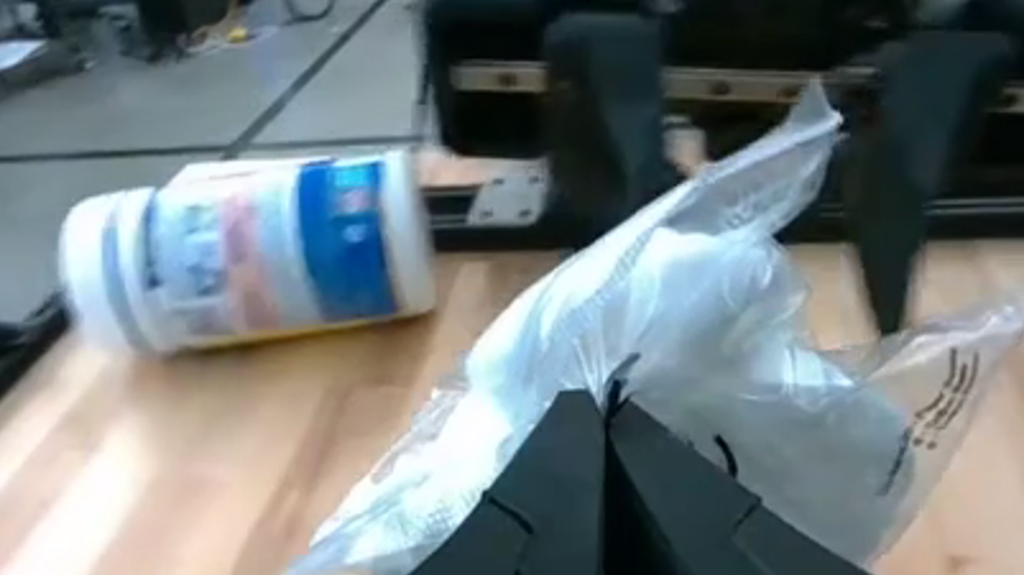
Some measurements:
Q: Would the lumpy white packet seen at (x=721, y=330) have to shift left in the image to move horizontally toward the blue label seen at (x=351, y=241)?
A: yes
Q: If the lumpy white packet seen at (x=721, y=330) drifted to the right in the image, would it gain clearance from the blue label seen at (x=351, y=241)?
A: yes
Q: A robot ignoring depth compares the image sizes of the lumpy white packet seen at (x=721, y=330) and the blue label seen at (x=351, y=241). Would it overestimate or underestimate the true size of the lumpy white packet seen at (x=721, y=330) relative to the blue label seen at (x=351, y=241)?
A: overestimate
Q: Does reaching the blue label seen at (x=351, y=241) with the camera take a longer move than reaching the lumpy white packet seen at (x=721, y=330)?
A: yes
